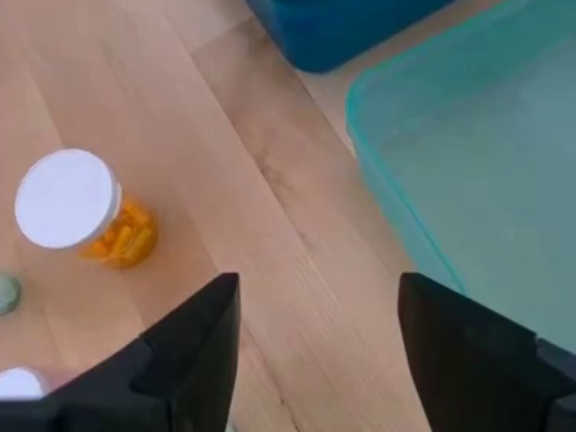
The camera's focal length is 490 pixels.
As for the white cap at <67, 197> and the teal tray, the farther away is the teal tray.
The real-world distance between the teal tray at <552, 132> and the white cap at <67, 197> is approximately 9.3 inches.
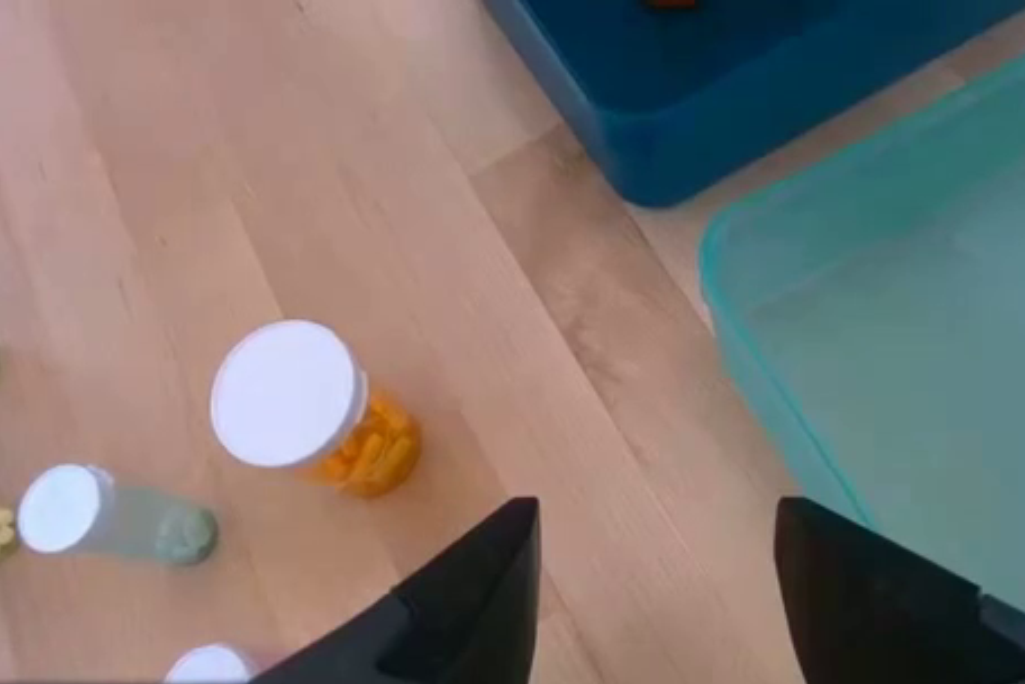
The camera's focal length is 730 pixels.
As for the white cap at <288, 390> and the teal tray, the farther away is the teal tray.
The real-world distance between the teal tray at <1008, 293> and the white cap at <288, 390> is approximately 9.3 inches.
